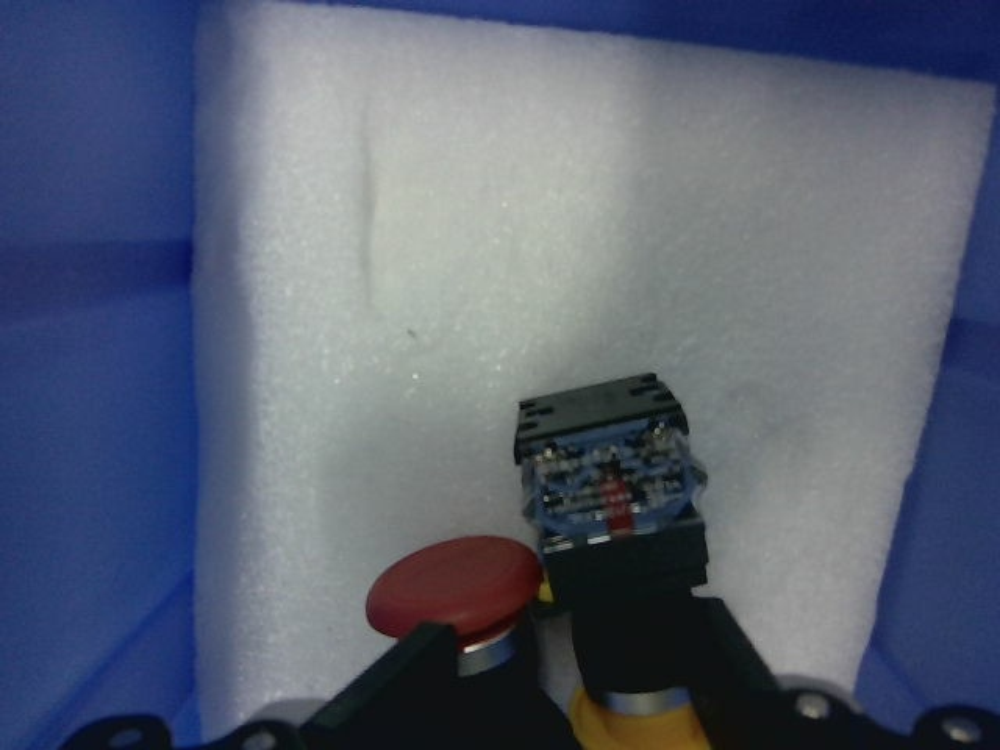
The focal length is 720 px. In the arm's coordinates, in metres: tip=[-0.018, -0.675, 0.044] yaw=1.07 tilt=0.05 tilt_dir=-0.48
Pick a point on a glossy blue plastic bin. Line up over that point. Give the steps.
Glossy blue plastic bin: at (99, 428)
Spot straight below the gripper: (560, 637)
Error right in the image ≈ -0.097 m
Error up in the image ≈ 0.050 m
Image right, in the arm's axes = (cos(yaw), sin(yaw)) = (cos(1.07), sin(1.07)) = (0.480, 0.877)
Image up, in the arm's axes = (-sin(yaw), cos(yaw)) = (-0.877, 0.480)
Move = error right · image right + error up · image up = -0.097 · (0.480, 0.877) + 0.050 · (-0.877, 0.480) = (-0.090, -0.061) m
New position = tip + move = (-0.018, -0.675) + (-0.090, -0.061) = (-0.108, -0.736) m
Distance to move = √((-0.090)² + (-0.061)²) = 0.109 m
Lined up already (within 0.02 m)? 0.109 ≥ 0.02, so no
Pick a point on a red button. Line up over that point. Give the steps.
Red button: at (474, 585)
Spot straight below the gripper: (560, 637)
Error right in the image ≈ -0.019 m
Error up in the image ≈ 0.011 m
Image right, in the arm's axes = (cos(yaw), sin(yaw)) = (cos(1.07), sin(1.07)) = (0.480, 0.877)
Image up, in the arm's axes = (-sin(yaw), cos(yaw)) = (-0.877, 0.480)
Move = error right · image right + error up · image up = -0.019 · (0.480, 0.877) + 0.011 · (-0.877, 0.480) = (-0.019, -0.011) m
New position = tip + move = (-0.018, -0.675) + (-0.019, -0.011) = (-0.037, -0.686) m
Distance to move = √((-0.019)² + (-0.011)²) = 0.022 m
Lined up already (within 0.02 m)? 0.022 ≥ 0.02, so no
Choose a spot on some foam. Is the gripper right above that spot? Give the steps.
Foam: at (463, 217)
Spot straight below the gripper: (560, 637)
Error right in the image ≈ -0.020 m
Error up in the image ≈ 0.094 m
Image right, in the arm's axes = (cos(yaw), sin(yaw)) = (cos(1.07), sin(1.07)) = (0.480, 0.877)
Image up, in the arm's axes = (-sin(yaw), cos(yaw)) = (-0.877, 0.480)
Move = error right · image right + error up · image up = -0.020 · (0.480, 0.877) + 0.094 · (-0.877, 0.480) = (-0.092, 0.028) m
New position = tip + move = (-0.018, -0.675) + (-0.092, 0.028) = (-0.110, -0.647) m
Distance to move = √((-0.092)² + 0.028²) = 0.096 m
Lined up (within 0.02 m)? 0.096 ≥ 0.02, so no
